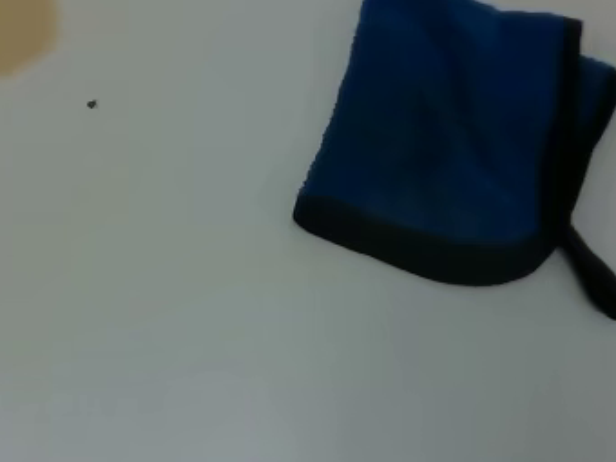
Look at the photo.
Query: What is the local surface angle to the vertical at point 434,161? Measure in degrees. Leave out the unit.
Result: 86
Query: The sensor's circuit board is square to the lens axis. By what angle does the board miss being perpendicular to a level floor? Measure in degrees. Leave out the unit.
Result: 67
